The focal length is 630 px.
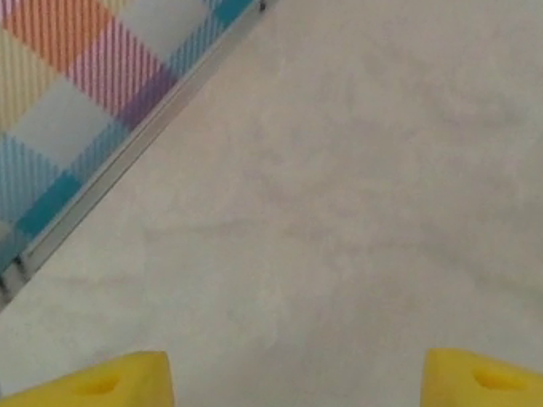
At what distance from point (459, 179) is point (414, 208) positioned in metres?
0.039

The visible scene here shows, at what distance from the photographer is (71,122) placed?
723mm

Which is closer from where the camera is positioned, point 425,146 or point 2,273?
point 425,146

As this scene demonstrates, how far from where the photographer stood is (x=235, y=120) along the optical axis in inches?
24.27

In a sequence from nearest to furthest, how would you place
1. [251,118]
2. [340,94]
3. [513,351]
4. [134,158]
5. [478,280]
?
[513,351]
[478,280]
[340,94]
[251,118]
[134,158]

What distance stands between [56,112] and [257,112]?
0.252 meters

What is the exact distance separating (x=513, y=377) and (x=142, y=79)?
0.714 m

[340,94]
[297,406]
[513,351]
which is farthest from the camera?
[340,94]

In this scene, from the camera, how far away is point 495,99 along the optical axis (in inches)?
18.59

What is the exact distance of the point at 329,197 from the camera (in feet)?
1.680

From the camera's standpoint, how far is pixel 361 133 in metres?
0.525

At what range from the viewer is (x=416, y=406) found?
1.320 ft

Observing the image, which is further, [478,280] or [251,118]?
[251,118]

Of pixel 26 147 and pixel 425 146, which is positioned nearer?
pixel 425 146

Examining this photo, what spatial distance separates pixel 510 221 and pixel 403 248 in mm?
77

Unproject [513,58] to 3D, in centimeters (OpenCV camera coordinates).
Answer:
(19.1, -11.5, 48.2)

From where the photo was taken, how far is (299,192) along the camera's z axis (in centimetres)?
53.2

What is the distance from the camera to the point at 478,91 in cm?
48.5

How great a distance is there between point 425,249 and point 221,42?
0.390 m

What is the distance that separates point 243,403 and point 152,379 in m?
0.402

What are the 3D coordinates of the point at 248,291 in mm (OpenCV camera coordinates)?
(-18, 69, 512)

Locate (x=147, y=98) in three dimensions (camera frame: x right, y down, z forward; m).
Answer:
(-0.151, -0.130, 0.764)

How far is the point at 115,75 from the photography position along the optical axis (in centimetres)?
72.5
